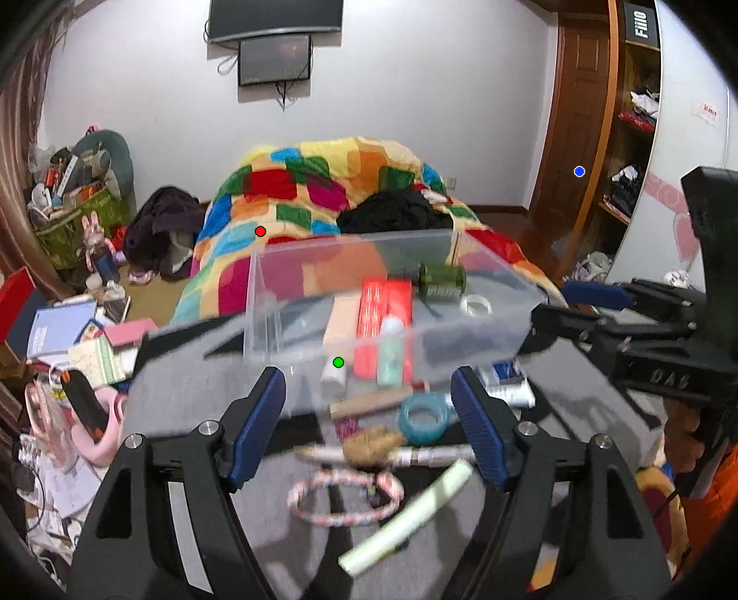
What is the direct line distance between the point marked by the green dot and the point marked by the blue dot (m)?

2.306

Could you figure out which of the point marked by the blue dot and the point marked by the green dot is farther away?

point marked by the blue dot

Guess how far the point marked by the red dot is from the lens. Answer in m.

0.617

